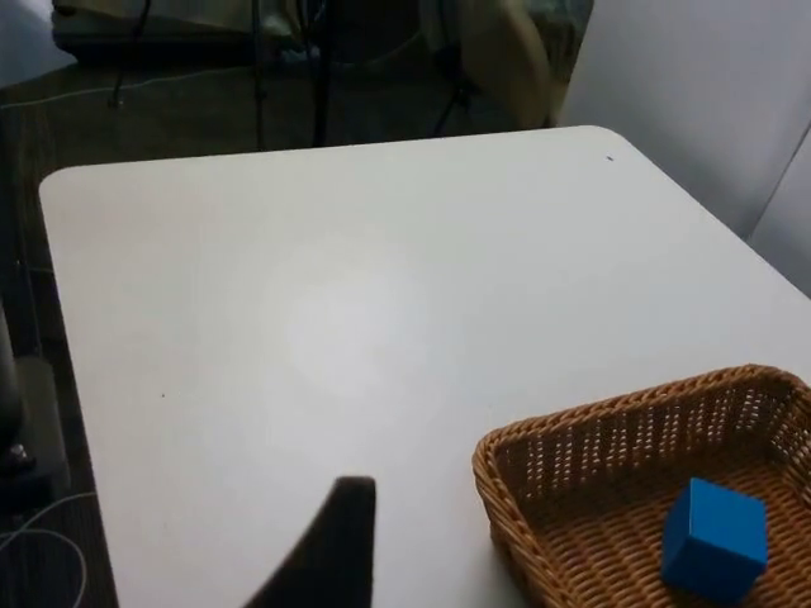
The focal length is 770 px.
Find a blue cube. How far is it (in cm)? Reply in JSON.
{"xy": [714, 544], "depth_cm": 47.9}
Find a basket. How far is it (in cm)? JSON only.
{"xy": [578, 484], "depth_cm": 56.0}
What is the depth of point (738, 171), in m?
0.934
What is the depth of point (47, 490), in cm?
43.1
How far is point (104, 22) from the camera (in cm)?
234.4
